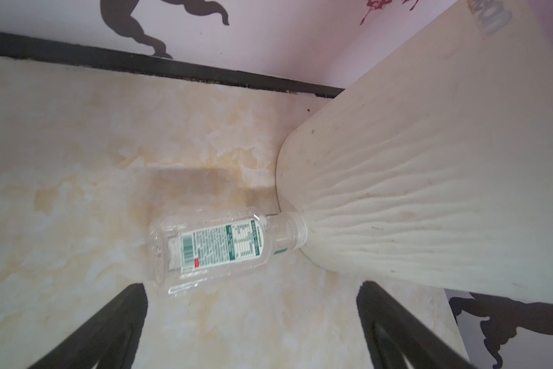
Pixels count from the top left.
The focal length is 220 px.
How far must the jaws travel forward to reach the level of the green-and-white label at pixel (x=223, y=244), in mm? 76 millimeters
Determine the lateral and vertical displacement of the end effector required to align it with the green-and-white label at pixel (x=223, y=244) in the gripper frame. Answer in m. 0.020 meters left, 0.046 meters down
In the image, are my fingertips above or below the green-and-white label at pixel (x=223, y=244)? below
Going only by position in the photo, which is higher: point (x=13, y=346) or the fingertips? the fingertips
